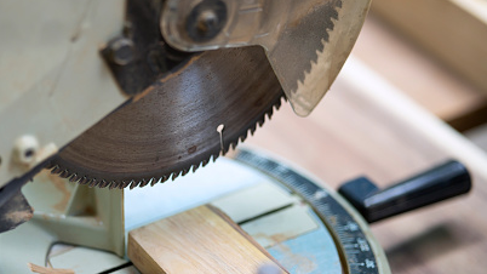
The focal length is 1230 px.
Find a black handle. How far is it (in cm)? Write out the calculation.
Pixel: (407, 192)
Endpoints: (350, 203), (470, 178)
Apparent size = √((470 - 350)² + (203 - 178)²) = 123 px
Physical size ≈ 12.0 cm
Depth = focal length · physical size / apparent size = 1230 · 12.0 / 123 = 120.0 cm
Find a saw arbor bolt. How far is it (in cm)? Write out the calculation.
Pixel: (206, 20)
Endpoints: (192, 38), (222, 1)
Apparent size = √((222 - 192)² + (38 - 1)²) = 48 px
Physical size ≈ 3.3 cm
Depth = focal length · physical size / apparent size = 1230 · 3.3 / 48 = 84.6 cm
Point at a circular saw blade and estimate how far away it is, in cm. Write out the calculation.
Pixel: (176, 121)
Endpoints: (67, 177), (273, 73)
Apparent size = √((273 - 67)² + (177 - 73)²) = 231 px
Physical size ≈ 17.9 cm
Depth = focal length · physical size / apparent size = 1230 · 17.9 / 231 = 95.3 cm
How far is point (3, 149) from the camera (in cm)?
83.6
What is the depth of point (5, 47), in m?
0.812
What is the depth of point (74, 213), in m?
1.057
